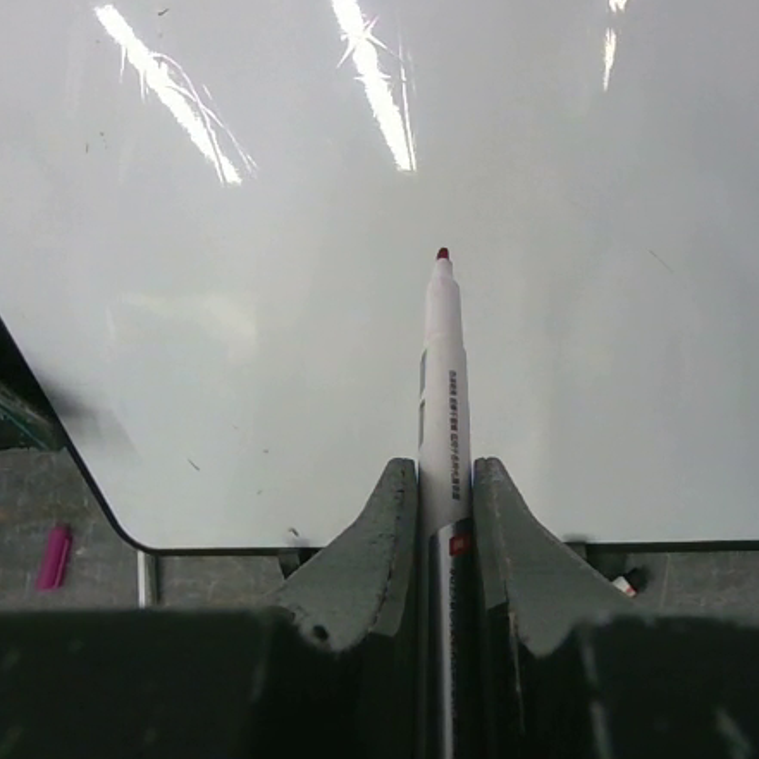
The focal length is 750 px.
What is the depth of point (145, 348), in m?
0.373
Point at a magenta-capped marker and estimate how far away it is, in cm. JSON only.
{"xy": [57, 544], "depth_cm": 49.1}
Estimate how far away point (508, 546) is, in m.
0.097
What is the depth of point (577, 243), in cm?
27.7
